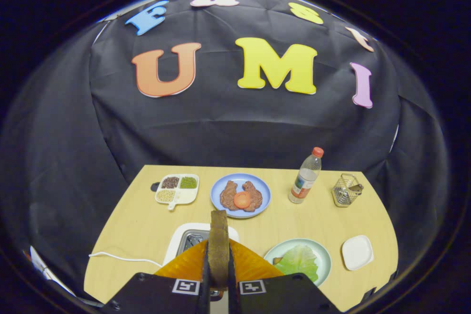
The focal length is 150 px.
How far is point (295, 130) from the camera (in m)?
0.62
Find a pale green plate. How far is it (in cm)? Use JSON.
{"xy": [321, 256], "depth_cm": 28.6}
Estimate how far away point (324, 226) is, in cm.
38.4
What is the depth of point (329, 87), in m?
0.45
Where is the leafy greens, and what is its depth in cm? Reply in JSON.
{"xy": [300, 261], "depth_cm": 28.3}
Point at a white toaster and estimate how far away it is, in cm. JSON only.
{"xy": [186, 237], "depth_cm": 23.8}
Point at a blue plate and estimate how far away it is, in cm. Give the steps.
Pixel: (217, 190)
Edges: (210, 195), (271, 195)
Size in pixels = 271 - 210 = 61 px
Physical size: about 20.4 cm
Distance = focal length * physical size / size in pixels = 150 * 20.4 / 61 = 50.2 cm
